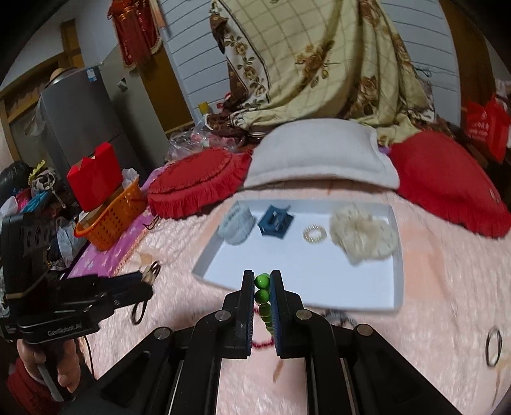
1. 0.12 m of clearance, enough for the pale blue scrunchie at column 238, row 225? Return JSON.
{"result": true}
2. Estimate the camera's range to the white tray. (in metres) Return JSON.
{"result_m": 0.240}
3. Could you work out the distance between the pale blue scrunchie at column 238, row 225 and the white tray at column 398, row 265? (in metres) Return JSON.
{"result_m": 0.294}
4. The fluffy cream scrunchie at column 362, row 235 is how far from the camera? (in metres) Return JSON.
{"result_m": 0.278}
